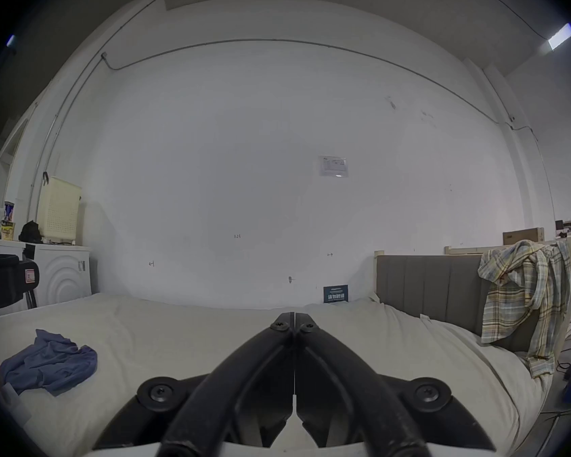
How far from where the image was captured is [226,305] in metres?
1.154

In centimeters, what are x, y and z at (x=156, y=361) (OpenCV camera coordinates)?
(-40.4, 40.6, 41.5)

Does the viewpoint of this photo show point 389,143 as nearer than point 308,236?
No

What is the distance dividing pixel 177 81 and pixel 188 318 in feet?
6.748

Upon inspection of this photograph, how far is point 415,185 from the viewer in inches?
54.71

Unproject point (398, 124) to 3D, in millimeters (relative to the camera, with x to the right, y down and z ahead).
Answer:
(1071, -1008, 1459)

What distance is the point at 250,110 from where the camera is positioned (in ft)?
4.420

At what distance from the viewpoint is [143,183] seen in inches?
47.47

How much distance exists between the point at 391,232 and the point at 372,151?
26.44 inches

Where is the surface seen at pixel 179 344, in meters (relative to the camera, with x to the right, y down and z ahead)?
(-0.393, 0.422, 0.554)

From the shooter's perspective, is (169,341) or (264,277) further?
(264,277)

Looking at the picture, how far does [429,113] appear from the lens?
5.026ft

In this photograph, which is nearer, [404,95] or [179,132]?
[179,132]

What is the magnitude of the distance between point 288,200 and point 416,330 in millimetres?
1043

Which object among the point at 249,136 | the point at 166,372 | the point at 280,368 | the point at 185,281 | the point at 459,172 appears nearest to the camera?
the point at 280,368

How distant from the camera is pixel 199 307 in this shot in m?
1.055

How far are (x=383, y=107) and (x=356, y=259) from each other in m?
1.478

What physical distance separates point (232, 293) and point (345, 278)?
763 millimetres

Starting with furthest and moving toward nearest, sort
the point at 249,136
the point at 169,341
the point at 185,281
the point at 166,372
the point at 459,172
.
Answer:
the point at 459,172 → the point at 249,136 → the point at 185,281 → the point at 169,341 → the point at 166,372

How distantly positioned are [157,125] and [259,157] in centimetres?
100.6

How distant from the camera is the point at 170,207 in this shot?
1.204 m

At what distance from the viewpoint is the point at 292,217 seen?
4.157 feet

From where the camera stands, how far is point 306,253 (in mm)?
1246
